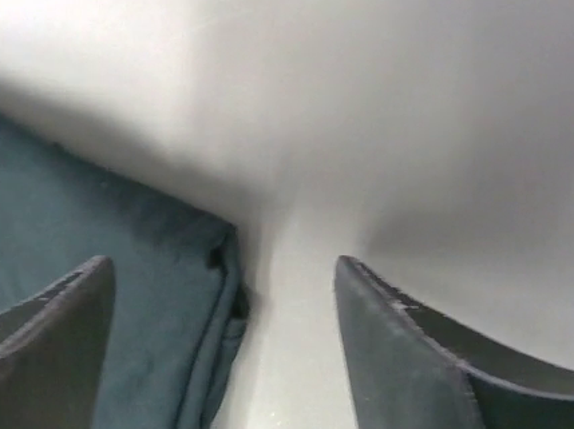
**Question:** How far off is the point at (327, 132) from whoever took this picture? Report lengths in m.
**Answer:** Estimated at 0.147 m.

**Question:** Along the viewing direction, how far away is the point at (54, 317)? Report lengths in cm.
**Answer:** It's roughly 9.5 cm from the lens.

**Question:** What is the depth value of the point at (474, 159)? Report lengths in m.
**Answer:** It's roughly 0.130 m from the lens.

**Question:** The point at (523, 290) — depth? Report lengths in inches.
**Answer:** 5.3 in or so.

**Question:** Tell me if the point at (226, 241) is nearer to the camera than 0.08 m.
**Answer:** no

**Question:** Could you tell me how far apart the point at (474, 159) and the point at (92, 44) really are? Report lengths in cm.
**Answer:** Around 13.5 cm, point to point.

